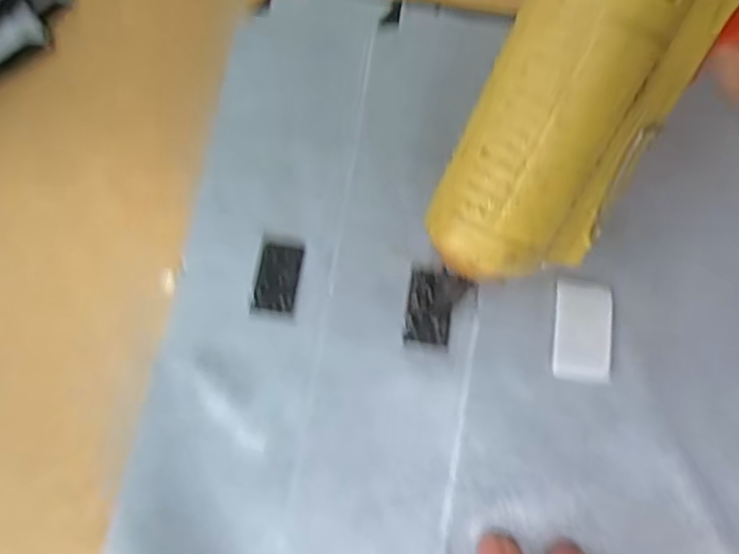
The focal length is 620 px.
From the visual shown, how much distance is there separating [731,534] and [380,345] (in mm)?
126

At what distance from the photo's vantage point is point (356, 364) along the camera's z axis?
216 mm

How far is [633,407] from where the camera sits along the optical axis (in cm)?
20.7

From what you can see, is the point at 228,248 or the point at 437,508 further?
the point at 228,248

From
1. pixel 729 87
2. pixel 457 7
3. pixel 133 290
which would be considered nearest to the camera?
pixel 729 87

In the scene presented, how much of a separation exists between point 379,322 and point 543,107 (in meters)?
0.092

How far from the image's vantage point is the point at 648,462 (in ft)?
0.666

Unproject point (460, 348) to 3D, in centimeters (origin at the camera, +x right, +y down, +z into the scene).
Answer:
(3.1, 2.4, 21.4)

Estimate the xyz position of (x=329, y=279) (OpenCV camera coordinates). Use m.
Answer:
(-0.015, 0.001, 0.225)

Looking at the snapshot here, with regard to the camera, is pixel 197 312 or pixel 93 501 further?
pixel 197 312

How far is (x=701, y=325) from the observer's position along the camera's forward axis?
0.705 feet

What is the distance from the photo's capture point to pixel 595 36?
155mm

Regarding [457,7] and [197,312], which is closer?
[197,312]

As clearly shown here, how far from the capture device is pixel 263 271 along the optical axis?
0.226 meters

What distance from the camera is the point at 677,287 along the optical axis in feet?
0.722

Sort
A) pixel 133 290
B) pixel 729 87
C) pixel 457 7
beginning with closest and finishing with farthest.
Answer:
pixel 729 87, pixel 133 290, pixel 457 7

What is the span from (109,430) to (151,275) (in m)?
0.055

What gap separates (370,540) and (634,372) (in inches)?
4.11

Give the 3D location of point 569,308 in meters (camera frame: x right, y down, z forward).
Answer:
(0.069, 0.011, 0.215)

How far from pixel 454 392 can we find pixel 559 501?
4.8cm

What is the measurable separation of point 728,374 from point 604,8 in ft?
0.424

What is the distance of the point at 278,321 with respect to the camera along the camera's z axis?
0.723 feet

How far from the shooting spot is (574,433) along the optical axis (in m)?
0.207
